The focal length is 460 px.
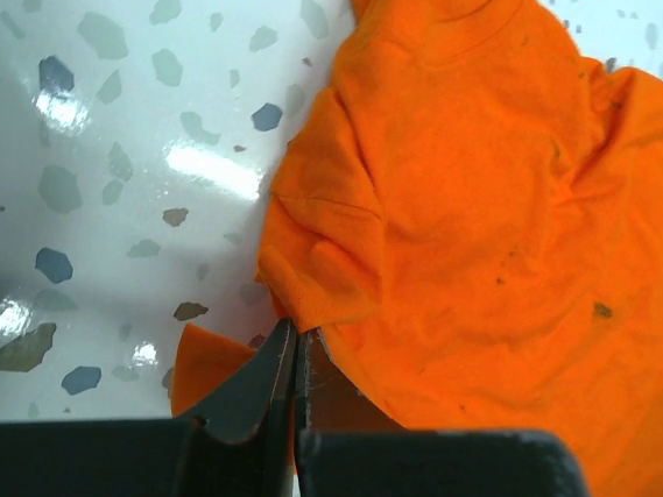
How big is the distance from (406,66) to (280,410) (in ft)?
0.597

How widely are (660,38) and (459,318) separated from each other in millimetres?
263

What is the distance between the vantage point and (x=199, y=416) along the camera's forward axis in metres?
0.074

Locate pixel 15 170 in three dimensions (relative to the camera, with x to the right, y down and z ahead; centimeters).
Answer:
(-12.5, -3.1, 17.6)

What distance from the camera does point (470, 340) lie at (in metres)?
0.278

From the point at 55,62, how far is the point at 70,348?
118 millimetres

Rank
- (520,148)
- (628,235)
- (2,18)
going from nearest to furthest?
(2,18) → (520,148) → (628,235)

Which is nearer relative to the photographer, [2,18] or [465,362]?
[2,18]

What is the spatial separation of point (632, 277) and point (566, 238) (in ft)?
0.285

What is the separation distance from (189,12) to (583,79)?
0.226m

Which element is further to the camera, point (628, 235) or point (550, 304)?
point (628, 235)

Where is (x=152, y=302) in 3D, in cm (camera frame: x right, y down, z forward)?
(-8.1, 2.4, 20.3)

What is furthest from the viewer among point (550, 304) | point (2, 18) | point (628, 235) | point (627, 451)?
point (627, 451)

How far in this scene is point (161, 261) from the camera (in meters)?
0.203

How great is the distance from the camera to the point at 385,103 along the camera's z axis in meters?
0.212

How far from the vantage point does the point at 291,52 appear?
219mm

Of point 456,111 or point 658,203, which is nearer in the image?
point 456,111

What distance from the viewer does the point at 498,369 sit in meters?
0.292

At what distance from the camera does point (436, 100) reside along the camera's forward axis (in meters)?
0.239

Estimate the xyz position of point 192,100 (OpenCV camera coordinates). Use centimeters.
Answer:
(-6.2, -6.6, 20.2)

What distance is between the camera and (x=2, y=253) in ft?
0.580

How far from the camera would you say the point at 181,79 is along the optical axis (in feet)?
0.653

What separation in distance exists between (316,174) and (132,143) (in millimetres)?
80
